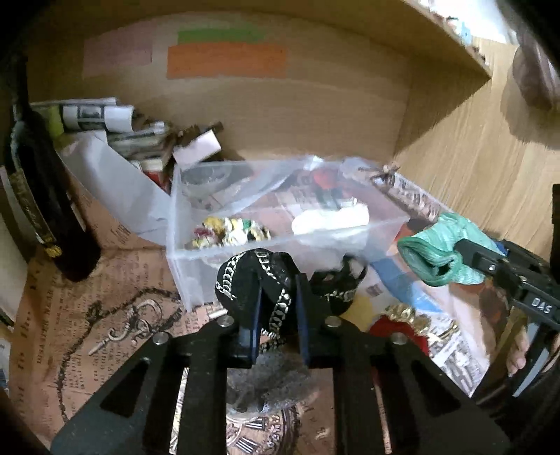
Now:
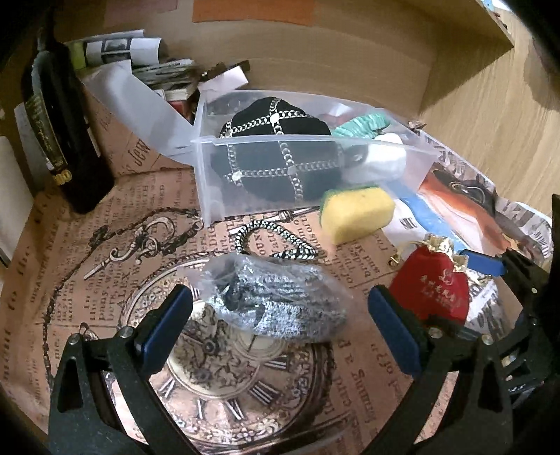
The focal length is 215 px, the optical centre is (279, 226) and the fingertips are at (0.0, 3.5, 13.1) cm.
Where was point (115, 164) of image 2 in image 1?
[100, 236]
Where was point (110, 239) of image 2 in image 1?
[106, 318]
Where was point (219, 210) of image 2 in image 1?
[198, 298]
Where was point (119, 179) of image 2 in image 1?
[105, 251]
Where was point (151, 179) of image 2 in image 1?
[135, 256]
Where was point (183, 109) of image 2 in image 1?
[159, 179]
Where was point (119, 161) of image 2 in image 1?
[104, 235]
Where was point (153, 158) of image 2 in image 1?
[134, 239]
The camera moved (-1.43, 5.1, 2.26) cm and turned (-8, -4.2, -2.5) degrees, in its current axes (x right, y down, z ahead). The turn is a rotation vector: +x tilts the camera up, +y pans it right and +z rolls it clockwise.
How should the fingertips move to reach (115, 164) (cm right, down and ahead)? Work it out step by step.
Match in image 1: (100, 236)
Lens distortion: too large to triangulate
Depth by eye ~ 19.9 cm
Right of the camera ~ -20.3 cm
Down from the camera ~ -7.6 cm
Offset = (right, down, depth) - fingertips = (-20.3, -7.6, 19.9) - (0.0, 3.5, 13.1) = (-20.3, -11.1, 6.8) cm
Between the fingers? no
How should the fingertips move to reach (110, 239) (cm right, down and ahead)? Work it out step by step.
Match in image 1: (106, 318)
Lens distortion: too large to triangulate
Depth by eye ~ 15.1 cm
Right of the camera ~ -15.4 cm
Down from the camera ~ 1.2 cm
Offset = (right, down, depth) - fingertips = (-15.4, 1.2, 15.1) - (0.0, 3.5, 13.1) = (-15.4, -2.3, 2.0) cm
Between the fingers? no
